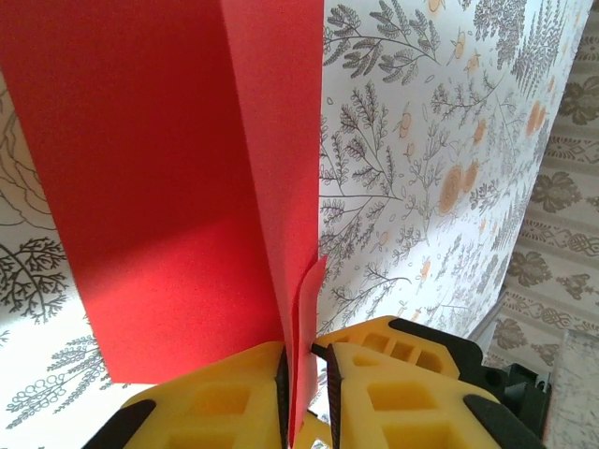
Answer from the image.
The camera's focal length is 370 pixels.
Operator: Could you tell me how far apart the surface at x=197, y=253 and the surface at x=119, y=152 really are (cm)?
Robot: Roughly 3.7 cm
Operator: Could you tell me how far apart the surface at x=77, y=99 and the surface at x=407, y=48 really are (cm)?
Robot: Roughly 15.3 cm
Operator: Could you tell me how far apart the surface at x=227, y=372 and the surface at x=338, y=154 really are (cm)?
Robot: Roughly 11.3 cm
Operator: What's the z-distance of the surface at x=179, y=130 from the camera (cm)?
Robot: Roughly 9.5 cm
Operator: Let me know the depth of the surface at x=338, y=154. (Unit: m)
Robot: Roughly 0.163 m
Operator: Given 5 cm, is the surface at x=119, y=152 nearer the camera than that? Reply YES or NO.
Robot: NO
